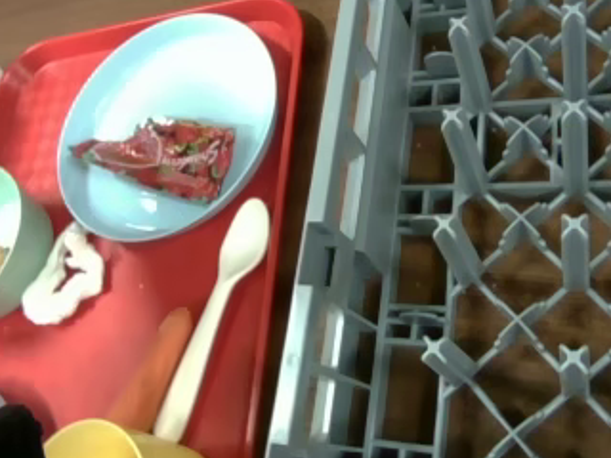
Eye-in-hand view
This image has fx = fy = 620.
**Question:** Is the bowl seen at 189,71 past the 100 centimeters mark from the gripper's fingertips when measured in a straight line?
A. Yes B. No
**Answer:** B

**Question:** which direction does the red candy wrapper need to go to line up with the gripper, right or left as seen in the picture?
A. left B. right
**Answer:** B

**Question:** Should the orange carrot be slid right or left to be centred horizontally, assuming the camera doesn't move?
A. right B. left
**Answer:** A

**Question:** To land on the bowl seen at 189,71, should the red candy wrapper move up or down on screen?
A. down B. up
**Answer:** B

**Question:** In image coordinates, must the bowl seen at 189,71 move up or down to reach the orange carrot?
A. up B. down
**Answer:** B

